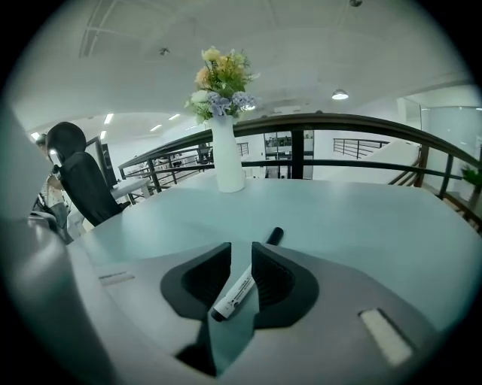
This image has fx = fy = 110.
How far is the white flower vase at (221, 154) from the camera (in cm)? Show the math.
Real span ~ 8.0 cm
Opposite edges: (213, 156), (238, 152)
Apparent span = sqrt((238 - 213)**2 + (156 - 152)**2) = 25 px
Distance from the camera = focal length * real span / apparent span = 110 * 8.0 / 25 = 35.2 cm
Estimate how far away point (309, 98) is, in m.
3.650
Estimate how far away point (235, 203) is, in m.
0.303
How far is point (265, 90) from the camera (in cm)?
371.7
